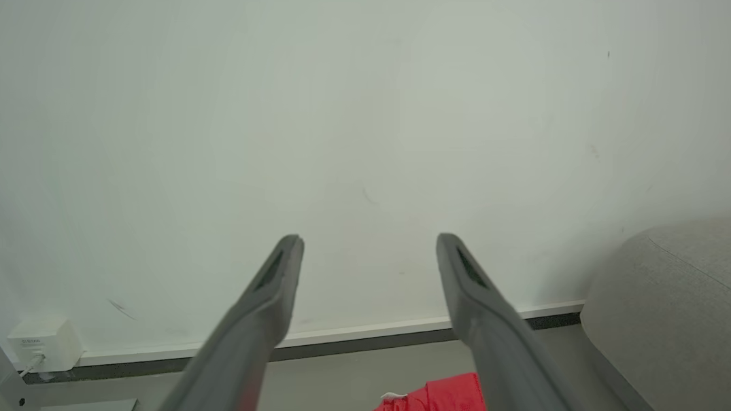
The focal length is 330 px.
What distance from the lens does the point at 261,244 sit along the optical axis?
0.60 m

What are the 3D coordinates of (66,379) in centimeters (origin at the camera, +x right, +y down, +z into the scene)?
(-61.4, 35.8, 62.9)

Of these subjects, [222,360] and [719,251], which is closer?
[222,360]

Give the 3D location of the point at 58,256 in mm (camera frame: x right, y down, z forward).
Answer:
(-539, 89, 551)

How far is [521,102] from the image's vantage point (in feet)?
1.86

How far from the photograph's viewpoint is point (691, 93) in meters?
0.61

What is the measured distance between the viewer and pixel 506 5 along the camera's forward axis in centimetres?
50.4

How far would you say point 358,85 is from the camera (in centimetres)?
51.8

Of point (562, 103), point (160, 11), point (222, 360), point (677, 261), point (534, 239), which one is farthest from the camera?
point (534, 239)

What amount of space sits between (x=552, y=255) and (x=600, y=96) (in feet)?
1.08

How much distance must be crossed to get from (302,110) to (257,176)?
133mm

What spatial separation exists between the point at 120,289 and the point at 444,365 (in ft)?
2.19

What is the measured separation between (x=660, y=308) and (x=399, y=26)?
584 millimetres

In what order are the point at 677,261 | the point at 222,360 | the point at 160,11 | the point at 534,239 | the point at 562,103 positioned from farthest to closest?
the point at 534,239
the point at 562,103
the point at 677,261
the point at 160,11
the point at 222,360

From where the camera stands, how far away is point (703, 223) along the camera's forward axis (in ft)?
1.79

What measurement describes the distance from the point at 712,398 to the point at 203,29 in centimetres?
85.2

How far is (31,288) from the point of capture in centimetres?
56.6

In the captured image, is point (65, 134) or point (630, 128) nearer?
point (65, 134)

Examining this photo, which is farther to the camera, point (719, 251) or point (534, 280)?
point (534, 280)

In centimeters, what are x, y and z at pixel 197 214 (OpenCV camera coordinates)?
(-28.8, 1.5, 56.0)

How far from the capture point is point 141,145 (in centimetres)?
50.3

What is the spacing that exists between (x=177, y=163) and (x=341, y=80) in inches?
11.39

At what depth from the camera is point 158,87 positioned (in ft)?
1.56
